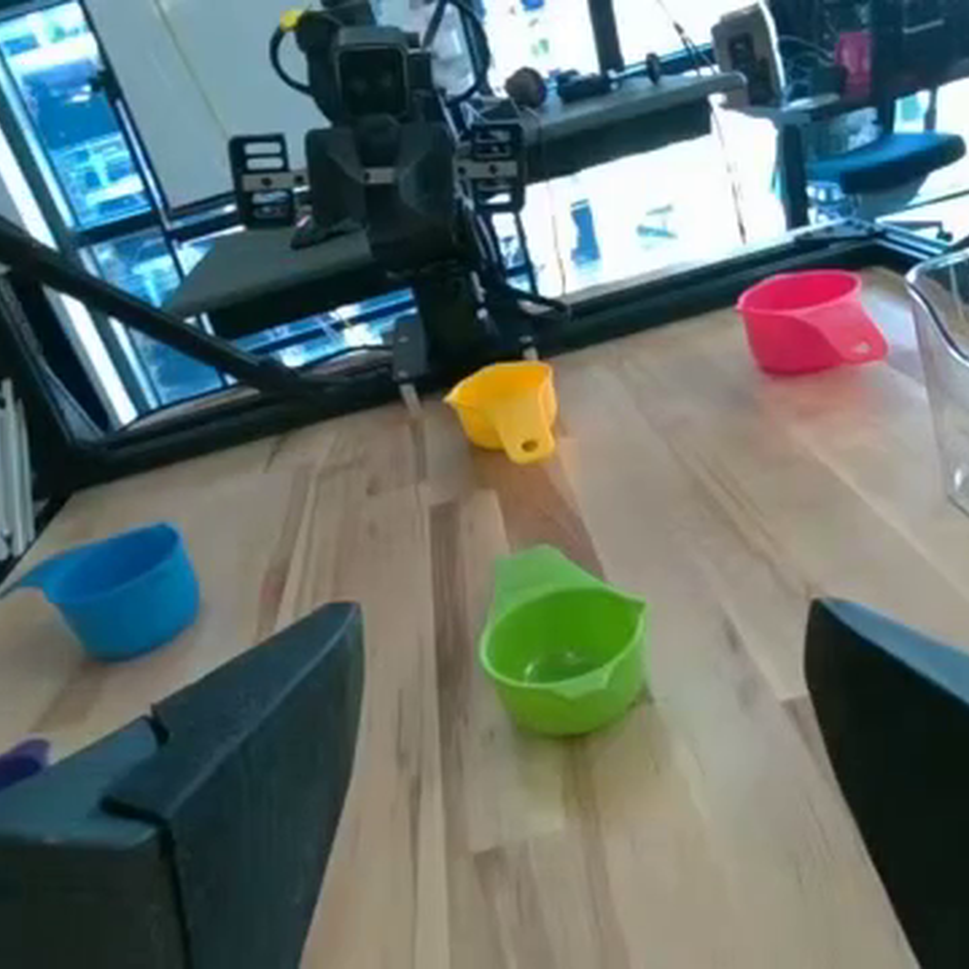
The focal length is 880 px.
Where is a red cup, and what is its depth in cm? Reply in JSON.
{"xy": [814, 332], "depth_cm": 57.3}
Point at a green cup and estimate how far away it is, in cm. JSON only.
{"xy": [563, 631], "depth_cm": 37.7}
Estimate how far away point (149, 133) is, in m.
3.329
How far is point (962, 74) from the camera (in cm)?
228.1
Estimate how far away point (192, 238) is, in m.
3.490
